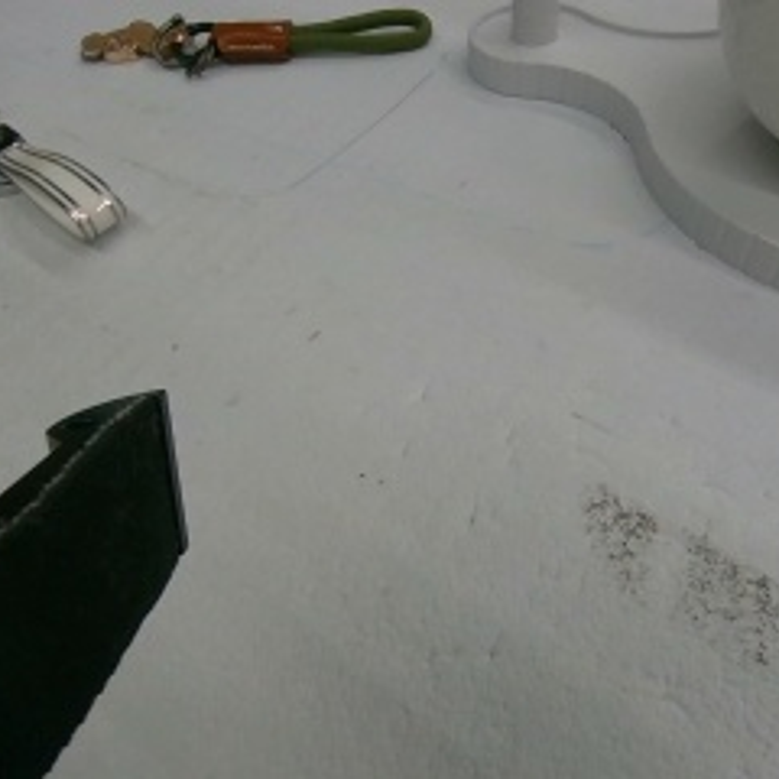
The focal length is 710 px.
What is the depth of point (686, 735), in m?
0.144
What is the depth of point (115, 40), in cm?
35.3
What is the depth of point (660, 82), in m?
0.276
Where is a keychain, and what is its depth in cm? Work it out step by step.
Location: (186, 43)
Endpoints: (82, 48), (429, 37)
Apparent span = √((429 − 82)² + (48 − 37)²) = 347 px
True span ≈ 17.4 cm
Depth = focal length × true span / apparent span = 710 × 17.4 / 347 = 35.6 cm
